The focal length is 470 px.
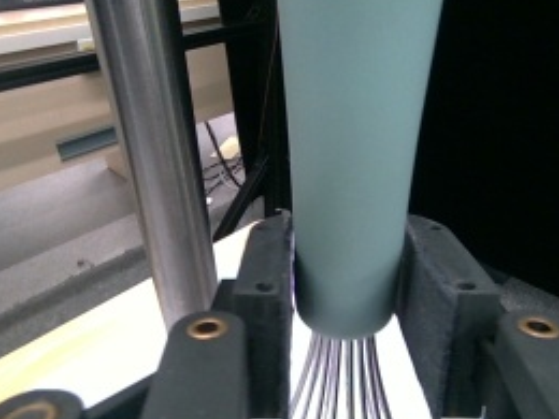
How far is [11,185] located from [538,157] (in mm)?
1274

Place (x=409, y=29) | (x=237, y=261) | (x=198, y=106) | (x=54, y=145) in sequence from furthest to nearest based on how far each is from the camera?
1. (x=198, y=106)
2. (x=54, y=145)
3. (x=237, y=261)
4. (x=409, y=29)

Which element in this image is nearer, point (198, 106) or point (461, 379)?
point (461, 379)

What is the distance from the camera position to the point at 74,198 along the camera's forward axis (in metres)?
1.828

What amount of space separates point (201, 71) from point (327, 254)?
1.497 metres

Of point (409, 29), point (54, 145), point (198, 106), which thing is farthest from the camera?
point (198, 106)

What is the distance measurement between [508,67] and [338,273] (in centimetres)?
67.1

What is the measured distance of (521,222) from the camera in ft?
2.340

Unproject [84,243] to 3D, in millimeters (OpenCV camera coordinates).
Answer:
(-647, 116, 1575)

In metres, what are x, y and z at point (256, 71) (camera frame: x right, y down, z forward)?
(-0.062, -0.387, 1.336)

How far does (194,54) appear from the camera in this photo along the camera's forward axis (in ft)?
4.785

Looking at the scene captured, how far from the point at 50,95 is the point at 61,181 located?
2.464ft

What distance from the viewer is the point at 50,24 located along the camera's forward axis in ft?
4.098

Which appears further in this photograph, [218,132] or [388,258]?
[218,132]

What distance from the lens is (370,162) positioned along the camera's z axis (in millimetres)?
80

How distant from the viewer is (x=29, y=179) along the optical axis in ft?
4.334

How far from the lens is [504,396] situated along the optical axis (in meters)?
0.066

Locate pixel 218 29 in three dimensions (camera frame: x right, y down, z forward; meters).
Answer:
(-0.155, -0.461, 1.216)

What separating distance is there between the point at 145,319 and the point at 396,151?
1.458ft

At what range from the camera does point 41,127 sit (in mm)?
1290

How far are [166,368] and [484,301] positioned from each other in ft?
0.164

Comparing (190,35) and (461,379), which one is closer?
(461,379)

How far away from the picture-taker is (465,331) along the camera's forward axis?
0.245ft
